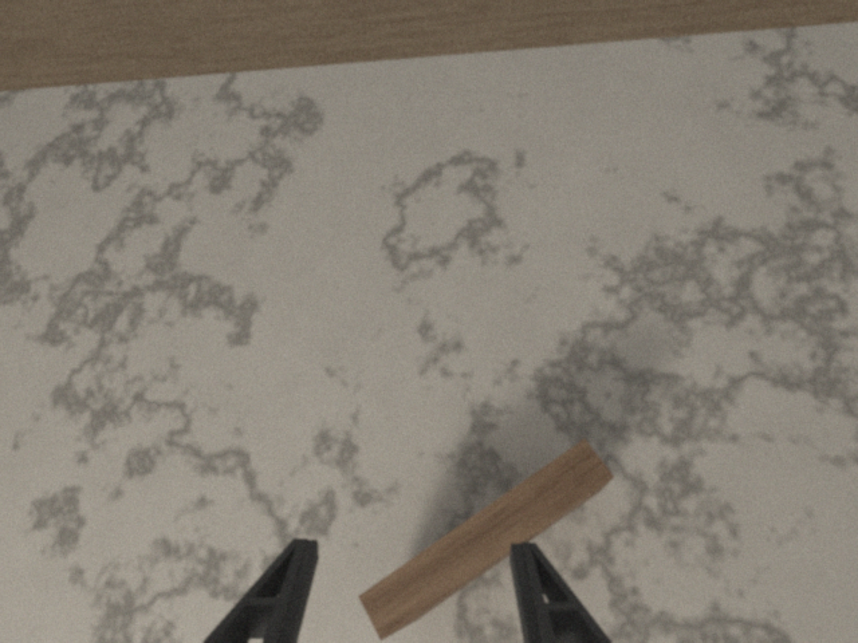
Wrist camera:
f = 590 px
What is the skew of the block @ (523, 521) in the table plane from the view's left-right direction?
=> 33°
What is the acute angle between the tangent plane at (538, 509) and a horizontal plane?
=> 0°
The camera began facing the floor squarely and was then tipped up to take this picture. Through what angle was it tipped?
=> 23°
